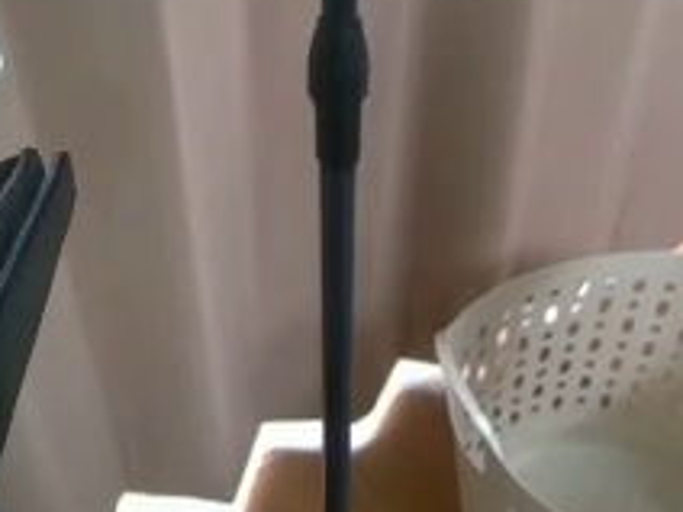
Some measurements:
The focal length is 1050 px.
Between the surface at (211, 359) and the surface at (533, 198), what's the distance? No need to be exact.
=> I get 49 centimeters.
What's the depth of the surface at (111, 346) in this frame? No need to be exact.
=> The surface at (111, 346) sits about 113 centimeters away.
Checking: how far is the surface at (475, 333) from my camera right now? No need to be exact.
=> The camera is 118 centimeters from the surface at (475, 333).
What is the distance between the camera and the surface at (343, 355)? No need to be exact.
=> Roughly 78 centimeters.
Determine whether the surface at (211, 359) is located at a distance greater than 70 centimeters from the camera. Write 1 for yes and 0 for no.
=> 1
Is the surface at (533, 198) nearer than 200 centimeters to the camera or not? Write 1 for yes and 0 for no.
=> 1
